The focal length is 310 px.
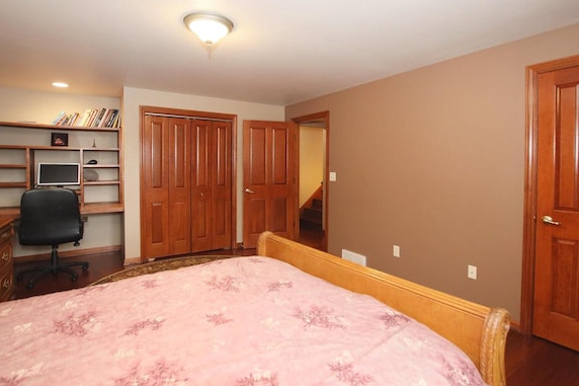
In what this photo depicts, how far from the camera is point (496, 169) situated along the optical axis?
247 centimetres

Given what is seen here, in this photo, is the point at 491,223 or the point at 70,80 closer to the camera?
the point at 491,223

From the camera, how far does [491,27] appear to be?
217 centimetres

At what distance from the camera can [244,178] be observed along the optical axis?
4689 millimetres

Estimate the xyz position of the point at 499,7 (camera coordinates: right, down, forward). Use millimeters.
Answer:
(1307, -1152, 1901)

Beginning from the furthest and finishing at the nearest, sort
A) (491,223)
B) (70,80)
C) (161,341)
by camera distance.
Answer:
(70,80) → (491,223) → (161,341)

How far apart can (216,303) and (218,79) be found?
2.91 m

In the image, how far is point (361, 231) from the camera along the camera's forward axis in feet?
12.2

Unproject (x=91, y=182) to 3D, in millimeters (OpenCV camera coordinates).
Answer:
(-2583, -134, 4163)

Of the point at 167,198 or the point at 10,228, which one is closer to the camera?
the point at 10,228

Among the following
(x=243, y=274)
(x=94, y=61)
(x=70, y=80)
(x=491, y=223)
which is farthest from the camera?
(x=70, y=80)

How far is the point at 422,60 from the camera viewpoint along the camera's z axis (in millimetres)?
2841

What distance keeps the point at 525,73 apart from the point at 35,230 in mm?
4721

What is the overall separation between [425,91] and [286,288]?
8.06 feet

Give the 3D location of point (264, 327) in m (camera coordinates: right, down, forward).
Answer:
(-0.09, 0.48, 1.12)

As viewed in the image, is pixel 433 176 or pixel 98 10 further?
pixel 433 176

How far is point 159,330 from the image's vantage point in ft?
3.66

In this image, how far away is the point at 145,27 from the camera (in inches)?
90.1

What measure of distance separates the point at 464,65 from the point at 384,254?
2006mm

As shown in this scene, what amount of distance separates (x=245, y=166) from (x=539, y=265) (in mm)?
3577

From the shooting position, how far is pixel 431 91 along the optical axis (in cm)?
292

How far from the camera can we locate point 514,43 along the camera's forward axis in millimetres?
2336

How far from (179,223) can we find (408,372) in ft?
13.0
